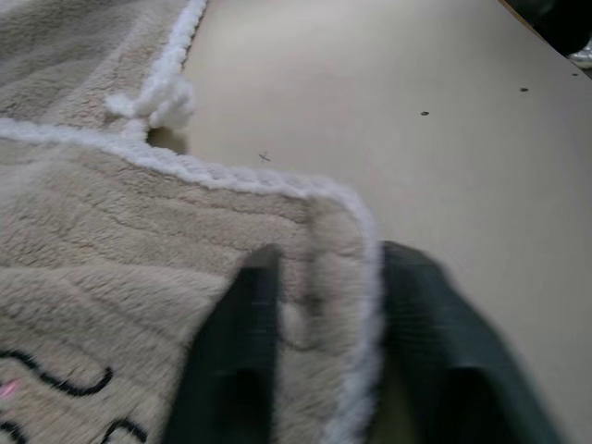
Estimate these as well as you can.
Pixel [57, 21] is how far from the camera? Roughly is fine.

182 millimeters

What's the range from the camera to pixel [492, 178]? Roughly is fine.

108 millimeters

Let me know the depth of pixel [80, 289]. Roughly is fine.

92 millimeters

